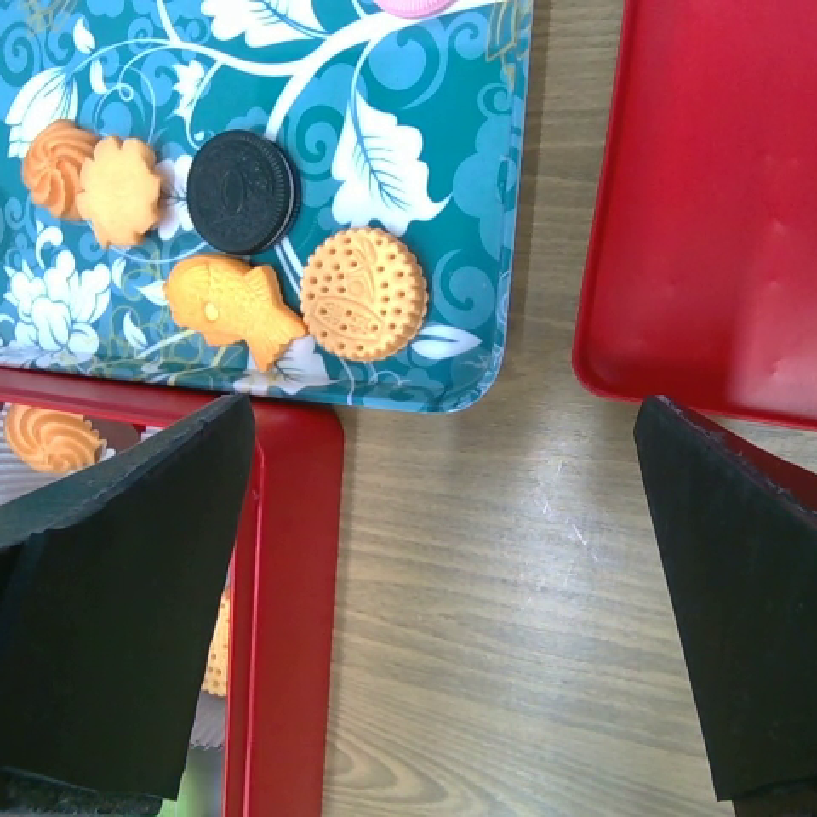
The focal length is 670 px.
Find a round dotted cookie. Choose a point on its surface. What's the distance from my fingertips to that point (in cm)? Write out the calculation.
Where the fingertips would meet: pixel (434, 489), depth ≈ 14.9 cm
Round dotted cookie: pixel (361, 293), depth ≈ 23.7 cm
Forward = object depth − fingertip depth = 23.7 − 14.9 = 8.8 cm
Right of the fingertips ≈ -2.7 cm
Down from the fingertips ≈ -6.0 cm
Straight-line distance = √(forward² + right² + down²) = √(8.8² + (-2.7)² + (-6.0)²) = 11.0 cm
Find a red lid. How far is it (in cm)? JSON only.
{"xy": [788, 205], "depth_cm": 20.2}
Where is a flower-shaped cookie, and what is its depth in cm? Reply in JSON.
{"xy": [121, 188], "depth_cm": 26.5}
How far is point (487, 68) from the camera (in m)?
0.226
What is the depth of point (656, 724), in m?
0.232
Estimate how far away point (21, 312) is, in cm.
31.0
